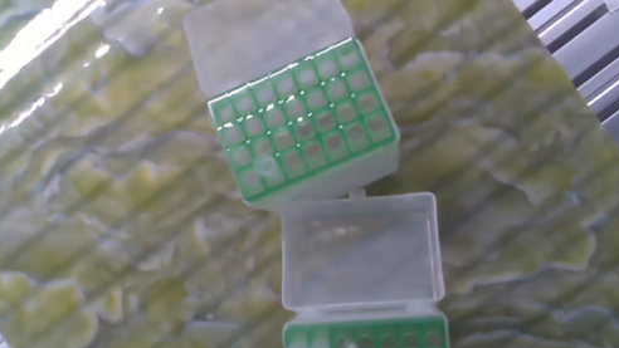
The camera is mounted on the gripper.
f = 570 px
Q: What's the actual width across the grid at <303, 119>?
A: approximately 84 millimeters
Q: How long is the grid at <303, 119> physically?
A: approximately 120 millimeters
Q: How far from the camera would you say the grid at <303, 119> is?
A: approximately 418 millimeters
